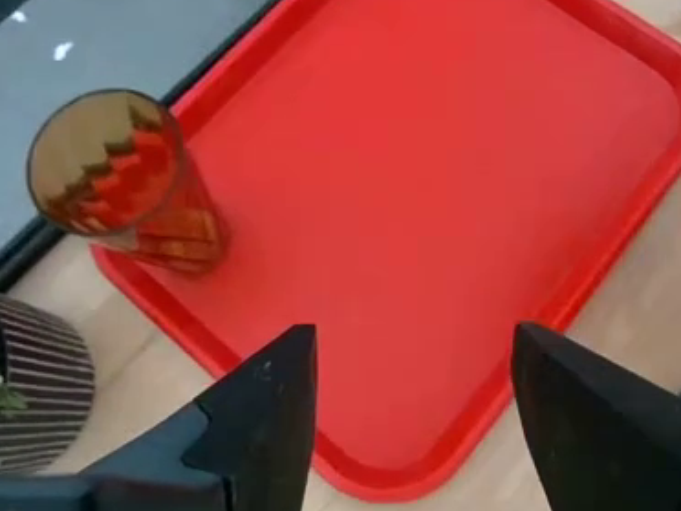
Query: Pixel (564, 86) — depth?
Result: approximately 0.50 m
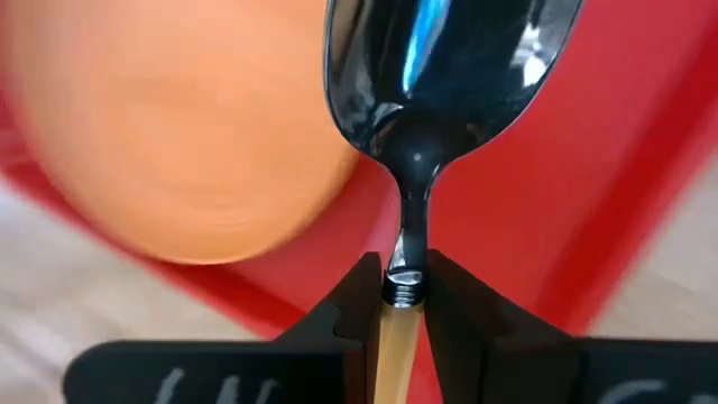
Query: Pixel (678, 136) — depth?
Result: approximately 0.15 m
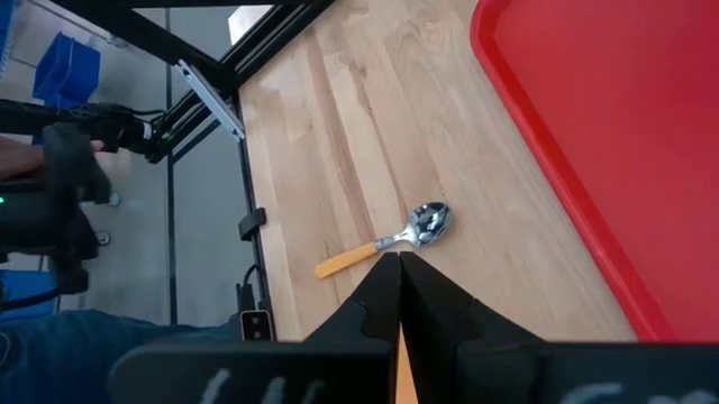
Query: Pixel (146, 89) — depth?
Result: approximately 3.09 m
